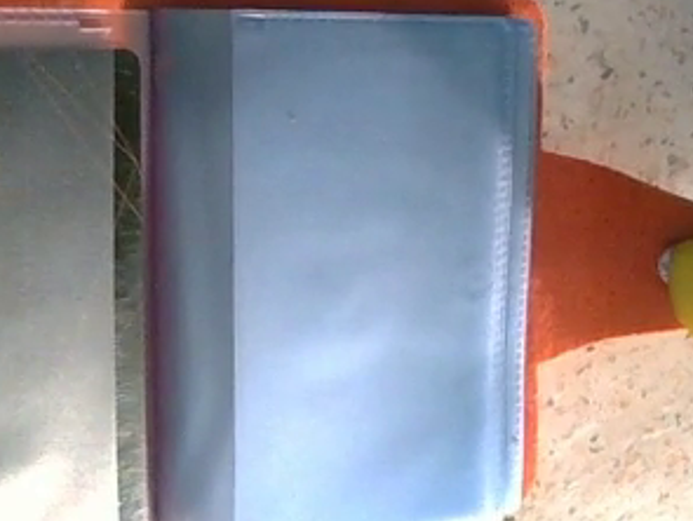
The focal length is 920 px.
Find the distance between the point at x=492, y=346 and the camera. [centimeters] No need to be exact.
The depth is 17 cm.
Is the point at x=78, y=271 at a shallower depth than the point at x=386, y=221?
yes
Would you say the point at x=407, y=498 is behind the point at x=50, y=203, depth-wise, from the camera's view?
yes
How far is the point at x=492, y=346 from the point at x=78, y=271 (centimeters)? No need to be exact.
Looks like 8 cm.
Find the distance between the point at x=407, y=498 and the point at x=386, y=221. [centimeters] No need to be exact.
5 cm or so.
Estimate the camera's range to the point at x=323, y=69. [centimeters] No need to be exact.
Its depth is about 14 cm.
